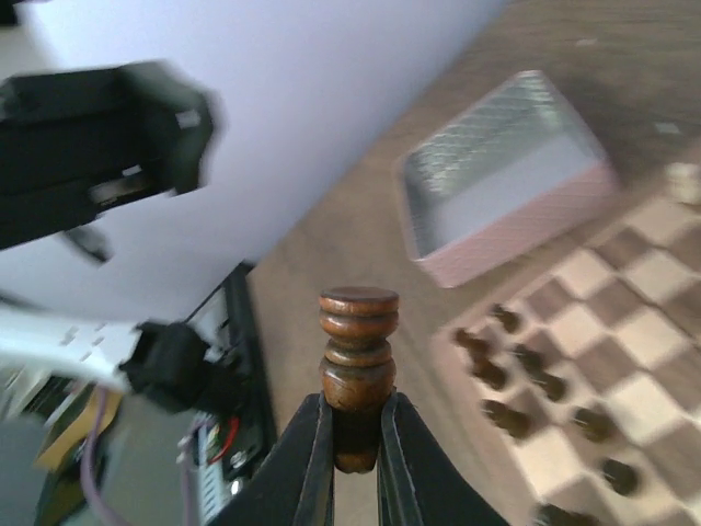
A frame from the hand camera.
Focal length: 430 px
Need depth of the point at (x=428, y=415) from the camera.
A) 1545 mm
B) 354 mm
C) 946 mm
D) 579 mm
B) 354 mm
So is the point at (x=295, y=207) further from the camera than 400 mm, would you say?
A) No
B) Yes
B) Yes
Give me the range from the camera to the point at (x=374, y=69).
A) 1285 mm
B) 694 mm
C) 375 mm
B) 694 mm
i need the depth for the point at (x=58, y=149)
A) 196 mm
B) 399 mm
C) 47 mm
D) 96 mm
A) 196 mm
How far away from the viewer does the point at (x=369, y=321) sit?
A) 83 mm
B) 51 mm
A) 83 mm
